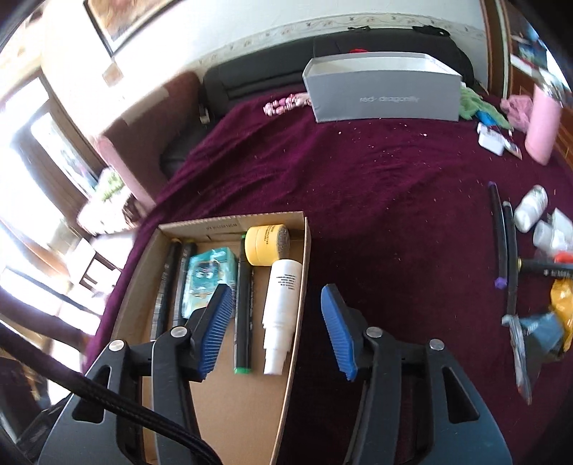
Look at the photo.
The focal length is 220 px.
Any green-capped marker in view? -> yes
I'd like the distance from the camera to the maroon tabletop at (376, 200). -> 22.8 cm
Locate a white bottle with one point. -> (280, 304)
